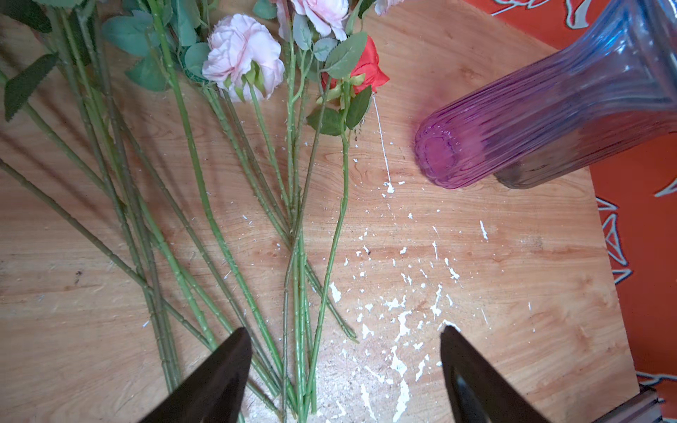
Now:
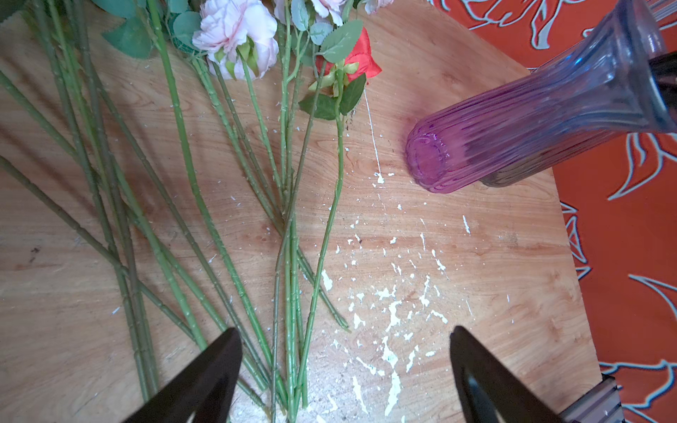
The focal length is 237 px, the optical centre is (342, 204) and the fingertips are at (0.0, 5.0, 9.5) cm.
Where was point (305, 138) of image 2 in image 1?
[311, 155]
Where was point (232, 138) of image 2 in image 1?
[242, 160]
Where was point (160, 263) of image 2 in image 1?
[179, 282]
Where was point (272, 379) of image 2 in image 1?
[283, 386]
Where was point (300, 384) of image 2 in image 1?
[309, 391]
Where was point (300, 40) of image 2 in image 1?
[304, 58]
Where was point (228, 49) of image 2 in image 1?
[234, 77]
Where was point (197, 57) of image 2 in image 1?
[207, 86]
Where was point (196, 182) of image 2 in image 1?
[209, 207]
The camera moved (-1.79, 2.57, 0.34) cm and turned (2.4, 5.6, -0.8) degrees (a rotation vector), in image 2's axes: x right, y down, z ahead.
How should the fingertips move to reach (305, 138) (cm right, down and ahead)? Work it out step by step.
In image 1: (311, 155)
Lens distortion: small
Corrected for the turn = (311, 155) rotated by (-2.4, -5.6, 0.8) degrees = (288, 164)
Shift in y = 164 − 138 = 26 px
Pixels from centre = 164 − 204 = -40 px
Depth = (focal length × move down − pixels from centre × move ahead) / shift = (237 × 2.57 − (-40) × 0.34) / 26 = (609.09 − (-13.6)) / 26 = 622.69 / 26 = 23.9 cm
Right of the camera ≈ -3.8 cm
Down from the camera ≈ -6.3 cm
From the fingertips = (right, down, depth) − fingertips = (-3.8, -6.3, 23.9) − (0.0, 5.0, 9.5) = (-3.8, -11.3, 14.4) cm
Would the fingertips close on that exact spot? no
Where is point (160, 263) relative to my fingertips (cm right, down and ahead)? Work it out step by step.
In image 1: (179, 282)
Lens distortion: small
Corrected for the turn = (179, 282) rotated by (-2.4, -5.6, 0.8) degrees = (138, 297)
Shift in y = 297 − 263 = 34 px
Pixels from centre = 297 − 204 = 93 px
Depth = (focal length × move down − pixels from centre × move ahead) / shift = (237 × 2.57 − 93 × 0.34) / 34 = (609.09 − 31.62) / 34 = 577.47 / 34 = 17.0 cm
Right of the camera ≈ -13.1 cm
Down from the camera ≈ 4.0 cm
From the fingertips = (right, down, depth) − fingertips = (-13.1, 4.0, 17.0) − (0.0, 5.0, 9.5) = (-13.1, -1.0, 7.5) cm
Would the fingertips close on that exact spot? no
